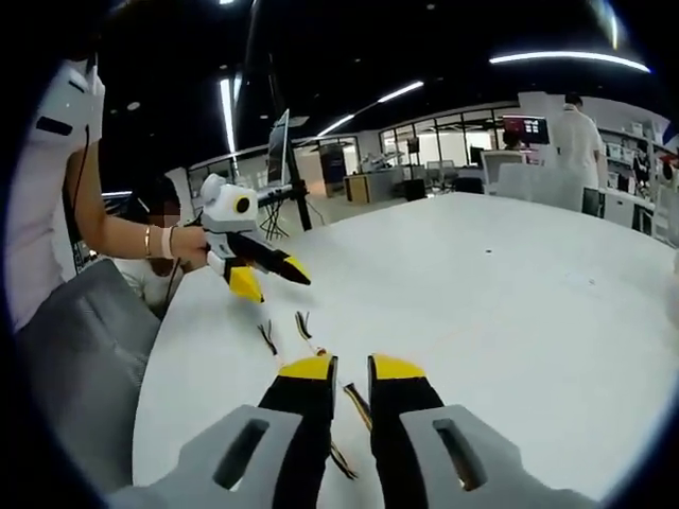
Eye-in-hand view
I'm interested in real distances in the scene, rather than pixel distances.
Input: Please determine how far apart pixel column 390, row 199 and pixel column 335, row 179 are. A rough figure will do.
Output: roughly 1491 mm
Input: From the camera's point of view, which is nearer: pixel column 527, row 278 or pixel column 344, row 231?
Output: pixel column 527, row 278
Input: how far is pixel column 527, row 278 from pixel column 300, row 355 in real life
A rough figure will do.
Output: roughly 327 mm
Input: In terms of distance to the camera, which is greater: pixel column 300, row 355 or pixel column 390, row 199?
Output: pixel column 390, row 199
Input: Depth estimate for pixel column 449, row 228, please. A rough figure will do.
Output: roughly 506 mm
Input: Which one is farther, camera-wise: pixel column 335, row 179 or pixel column 243, row 367?
Output: pixel column 335, row 179
Input: Please determine how far apart pixel column 243, row 367 and pixel column 344, row 231 are. A rough figure will do.
Output: roughly 473 mm
